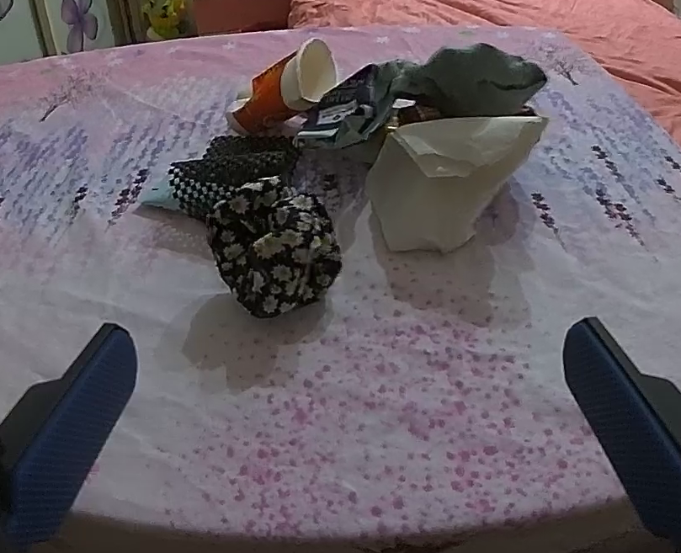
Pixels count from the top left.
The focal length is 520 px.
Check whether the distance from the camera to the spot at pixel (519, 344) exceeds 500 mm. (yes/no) No
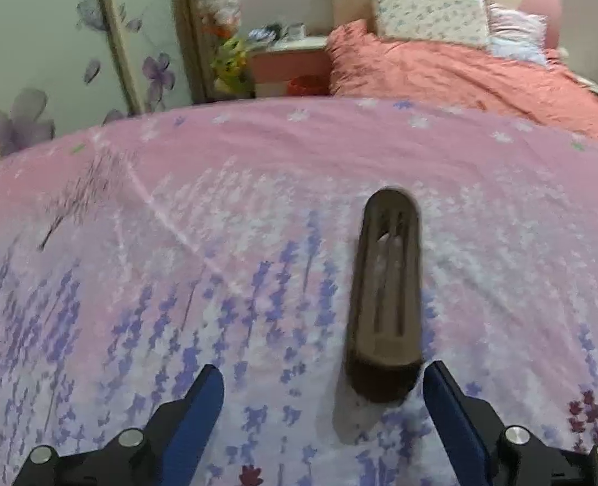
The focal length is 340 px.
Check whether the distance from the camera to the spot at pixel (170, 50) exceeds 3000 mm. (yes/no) No
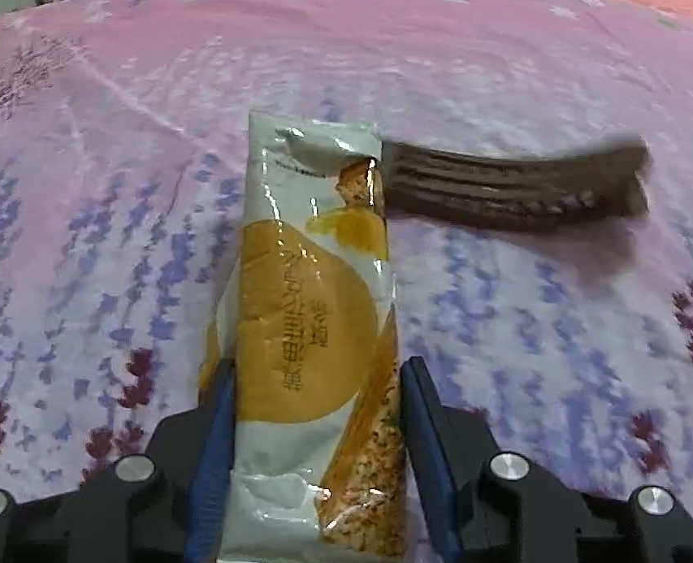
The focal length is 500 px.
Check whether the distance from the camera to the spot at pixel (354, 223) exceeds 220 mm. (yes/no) No
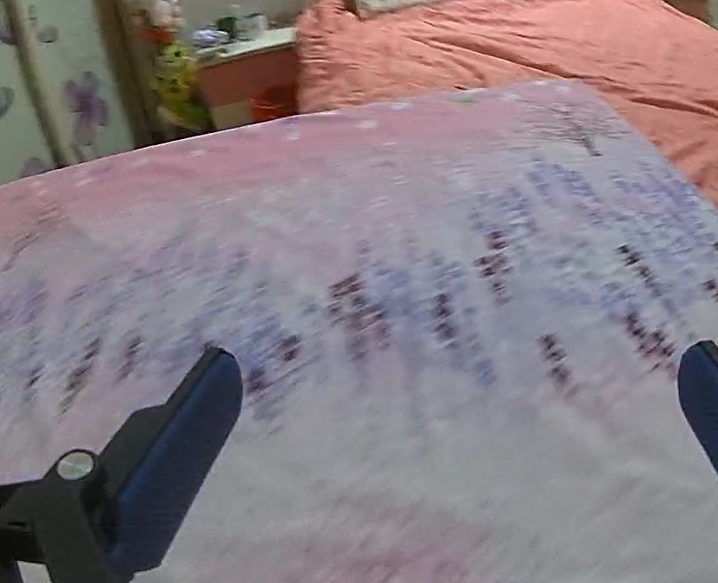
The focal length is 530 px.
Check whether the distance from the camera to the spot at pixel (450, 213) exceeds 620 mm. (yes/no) No
